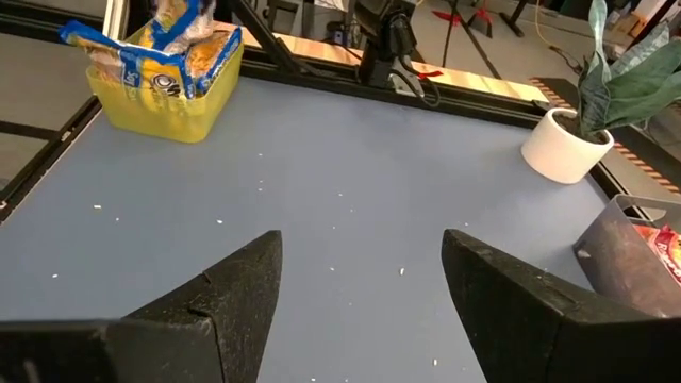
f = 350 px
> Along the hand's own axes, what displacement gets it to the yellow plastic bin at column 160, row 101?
19.3 centimetres left, 1.6 centimetres up and 26.6 centimetres forward, relative to the hand.
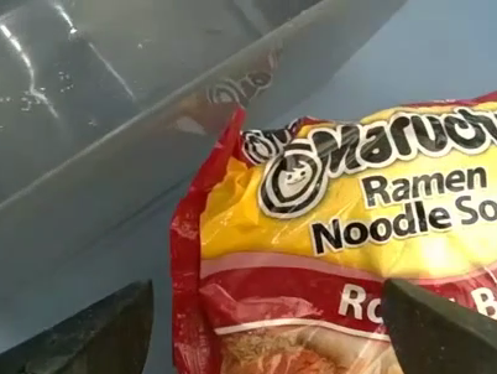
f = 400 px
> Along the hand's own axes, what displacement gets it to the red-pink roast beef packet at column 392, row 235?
2.9 centimetres right, 1.9 centimetres up and 0.3 centimetres back, relative to the hand.
